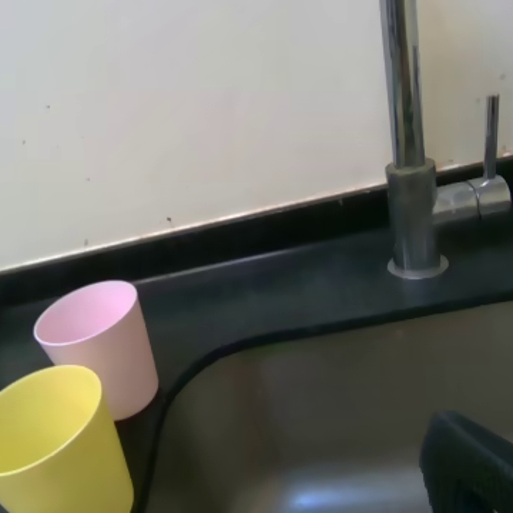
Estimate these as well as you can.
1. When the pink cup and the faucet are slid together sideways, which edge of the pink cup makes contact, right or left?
right
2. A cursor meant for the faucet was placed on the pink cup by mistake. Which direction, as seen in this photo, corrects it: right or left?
right
